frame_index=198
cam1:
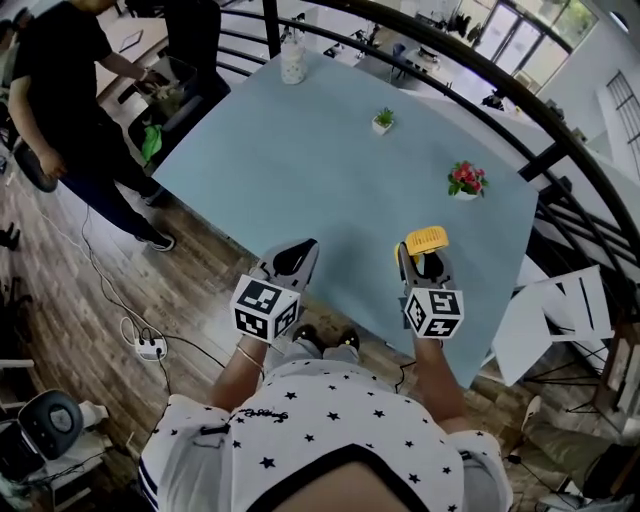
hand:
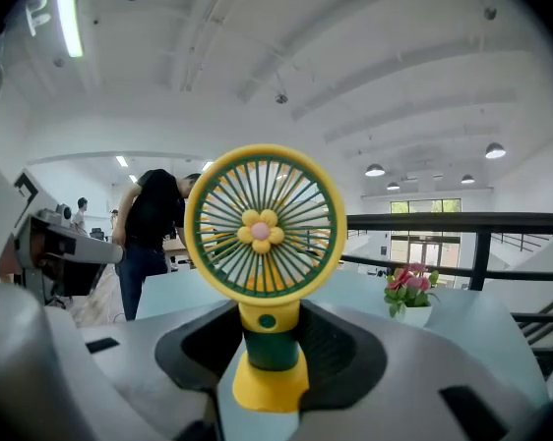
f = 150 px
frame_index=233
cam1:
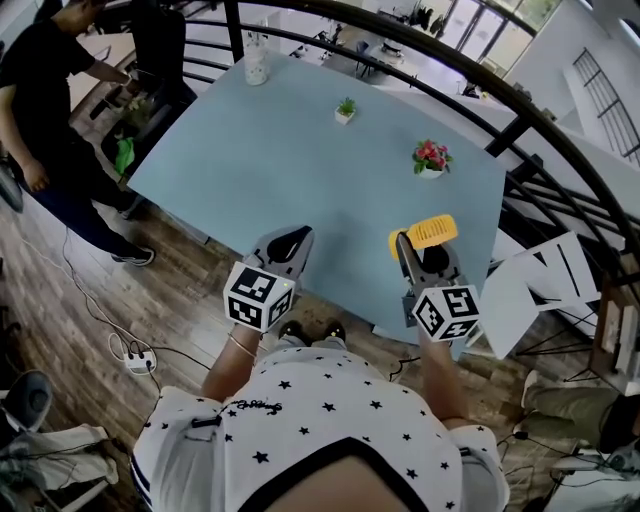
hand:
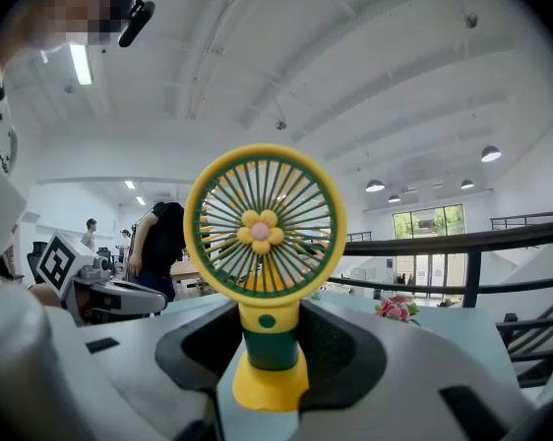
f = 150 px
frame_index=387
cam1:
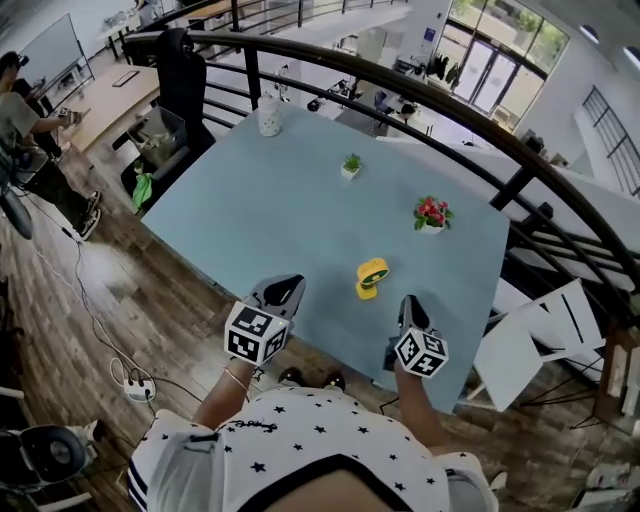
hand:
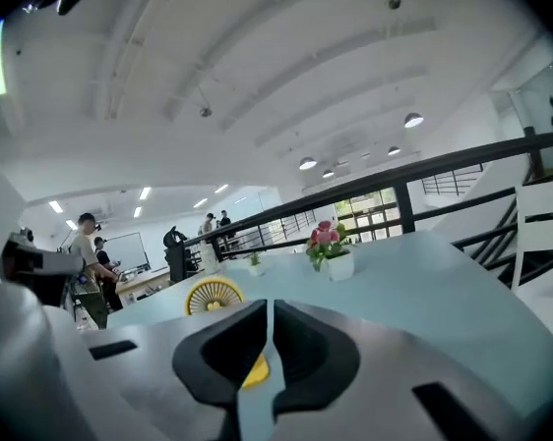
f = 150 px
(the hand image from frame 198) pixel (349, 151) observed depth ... 4.42 m.
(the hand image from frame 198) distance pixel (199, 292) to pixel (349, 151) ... 5.43 m.
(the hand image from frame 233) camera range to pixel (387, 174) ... 4.58 m.
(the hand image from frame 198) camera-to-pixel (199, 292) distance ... 0.47 m.
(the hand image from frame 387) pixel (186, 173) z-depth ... 2.49 m.
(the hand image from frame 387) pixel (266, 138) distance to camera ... 4.20 m.
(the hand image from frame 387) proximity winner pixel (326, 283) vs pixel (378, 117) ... Pixel (326, 283).
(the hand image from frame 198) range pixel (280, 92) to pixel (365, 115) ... 2.40 m.
